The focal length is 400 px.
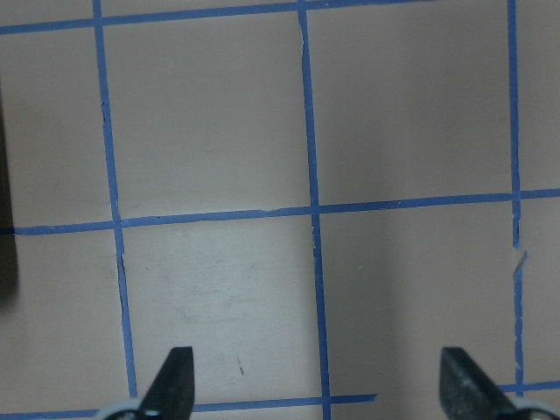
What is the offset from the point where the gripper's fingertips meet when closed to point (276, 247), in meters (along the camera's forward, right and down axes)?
(0.326, -0.020, -0.013)

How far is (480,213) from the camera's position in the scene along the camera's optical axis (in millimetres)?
483

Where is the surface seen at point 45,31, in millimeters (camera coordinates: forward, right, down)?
(467, -276, -206)

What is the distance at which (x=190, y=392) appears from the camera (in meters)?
0.140

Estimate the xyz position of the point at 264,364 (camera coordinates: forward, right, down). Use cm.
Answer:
(49.8, -2.4, 19.1)

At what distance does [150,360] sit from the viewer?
0.497m

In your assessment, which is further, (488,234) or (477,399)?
(488,234)

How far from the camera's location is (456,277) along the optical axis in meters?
0.489

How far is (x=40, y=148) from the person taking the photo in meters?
0.477

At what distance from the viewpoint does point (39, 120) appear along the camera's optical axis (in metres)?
0.475

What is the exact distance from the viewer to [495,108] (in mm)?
474

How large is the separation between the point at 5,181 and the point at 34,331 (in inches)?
7.28

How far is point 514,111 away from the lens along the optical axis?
1.555 ft

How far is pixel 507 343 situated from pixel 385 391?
16.2 cm

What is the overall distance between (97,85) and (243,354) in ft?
1.198

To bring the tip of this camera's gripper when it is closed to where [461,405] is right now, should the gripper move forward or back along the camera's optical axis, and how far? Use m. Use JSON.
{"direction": "back", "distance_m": 0.033}

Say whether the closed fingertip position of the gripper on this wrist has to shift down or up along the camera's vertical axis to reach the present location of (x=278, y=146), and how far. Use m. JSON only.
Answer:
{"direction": "up", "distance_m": 0.132}

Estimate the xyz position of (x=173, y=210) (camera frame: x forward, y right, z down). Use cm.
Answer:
(48.3, -13.1, 0.1)

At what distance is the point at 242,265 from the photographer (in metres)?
0.488

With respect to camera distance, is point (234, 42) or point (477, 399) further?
point (234, 42)

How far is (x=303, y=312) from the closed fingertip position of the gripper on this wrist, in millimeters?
339

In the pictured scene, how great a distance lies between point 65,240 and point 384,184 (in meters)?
0.388

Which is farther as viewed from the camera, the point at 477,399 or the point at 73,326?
the point at 73,326

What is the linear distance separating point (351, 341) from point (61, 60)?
1.570 ft

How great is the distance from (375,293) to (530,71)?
1.042 feet
